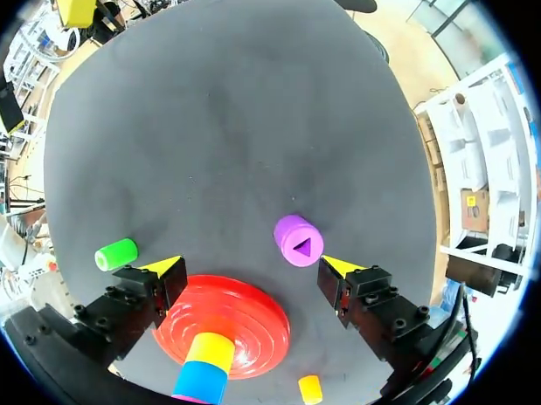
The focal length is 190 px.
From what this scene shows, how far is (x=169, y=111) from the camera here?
0.543 ft

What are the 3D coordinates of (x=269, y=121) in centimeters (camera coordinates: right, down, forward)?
(0.0, -8.0, 17.0)

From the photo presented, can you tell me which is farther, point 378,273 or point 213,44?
point 213,44

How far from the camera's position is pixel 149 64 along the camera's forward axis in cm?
15.9

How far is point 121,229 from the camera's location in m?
0.168

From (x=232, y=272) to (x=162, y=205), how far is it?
0.100m

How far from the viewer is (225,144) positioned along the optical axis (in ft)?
0.557

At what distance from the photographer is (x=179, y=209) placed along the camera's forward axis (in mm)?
170

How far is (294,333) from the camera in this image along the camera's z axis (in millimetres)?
180

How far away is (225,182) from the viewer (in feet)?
0.562

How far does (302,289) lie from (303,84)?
22.0 centimetres

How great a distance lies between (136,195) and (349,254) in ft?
0.789

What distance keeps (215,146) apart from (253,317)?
17.3 centimetres

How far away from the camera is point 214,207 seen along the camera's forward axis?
172 mm

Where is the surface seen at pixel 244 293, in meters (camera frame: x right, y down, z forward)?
(-0.024, 0.089, 0.162)

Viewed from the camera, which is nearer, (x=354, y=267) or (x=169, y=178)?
(x=354, y=267)

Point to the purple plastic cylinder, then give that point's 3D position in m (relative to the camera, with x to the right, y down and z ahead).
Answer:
[298, 241], at (0.019, 0.027, 0.125)
